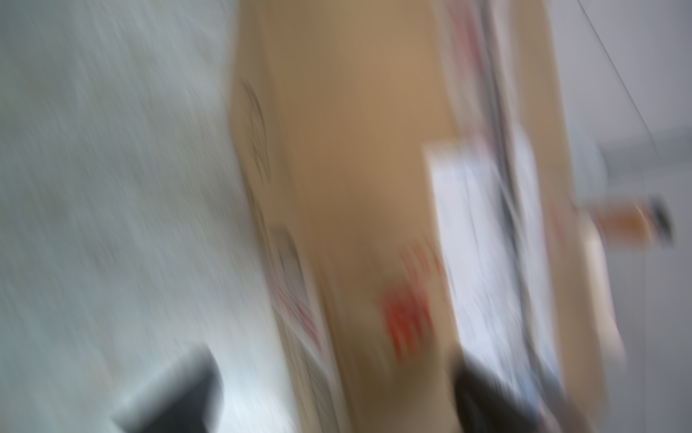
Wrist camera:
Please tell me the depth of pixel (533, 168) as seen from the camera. 14.1 cm from the camera.
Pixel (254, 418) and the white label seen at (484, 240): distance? My estimate is 19.6 cm.
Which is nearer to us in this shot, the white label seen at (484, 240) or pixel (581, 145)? That would be the white label seen at (484, 240).
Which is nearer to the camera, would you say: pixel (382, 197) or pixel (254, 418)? Closer: pixel (382, 197)
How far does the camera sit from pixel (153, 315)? Pixel (153, 315) sits about 14.9 cm away.
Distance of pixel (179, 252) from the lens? About 16.0 cm.
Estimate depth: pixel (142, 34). 16.5 cm, roughly.
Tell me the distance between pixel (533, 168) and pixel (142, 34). Best guess: 25.8 cm.
